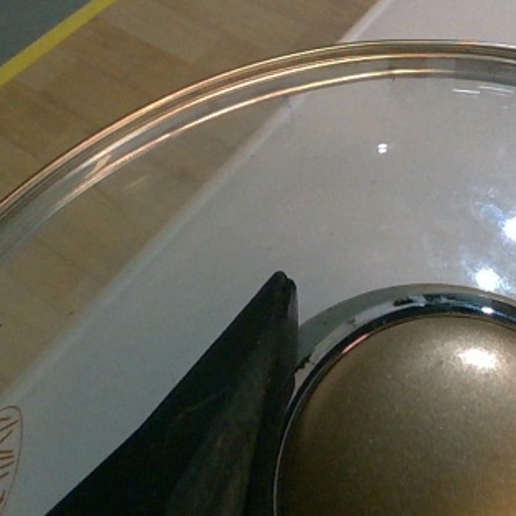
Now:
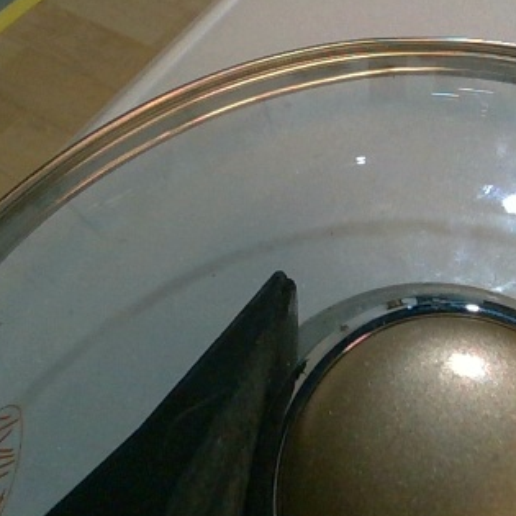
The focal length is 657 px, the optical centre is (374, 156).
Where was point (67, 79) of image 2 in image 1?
[117, 90]
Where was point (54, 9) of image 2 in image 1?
[106, 25]
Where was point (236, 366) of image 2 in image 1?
on the gripper
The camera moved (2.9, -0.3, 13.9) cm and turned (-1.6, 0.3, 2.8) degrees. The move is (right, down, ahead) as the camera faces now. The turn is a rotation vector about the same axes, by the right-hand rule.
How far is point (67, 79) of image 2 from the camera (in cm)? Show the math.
Match in image 1: (117, 90)
Lens distortion: small
Corrected for the turn = (117, 90) rotated by (1.6, -0.3, -2.8) degrees = (109, 84)
Disparity in x = 109 - 67 = 42 px
Pixels from centre = 109 - 374 = -265 px
Depth = (focal length * move right - pixels from centre * move ahead) / disparity = (657 * 2.9 - (-265) * 13.9) / 42 = (1905.3 - (-3683.5)) / 42 = 5588.8 / 42 = 133.1 cm
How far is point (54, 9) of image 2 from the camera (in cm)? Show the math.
Match in image 1: (106, 25)
Lens distortion: small
Corrected for the turn = (106, 25) rotated by (1.6, -0.3, -2.8) degrees = (94, 19)
Disparity in x = 94 - 54 = 40 px
Pixels from centre = 94 - 374 = -280 px
Depth = (focal length * move right - pixels from centre * move ahead) / disparity = (657 * 2.9 - (-280) * 13.9) / 40 = (1905.3 - (-3892)) / 40 = 5797.3 / 40 = 144.9 cm
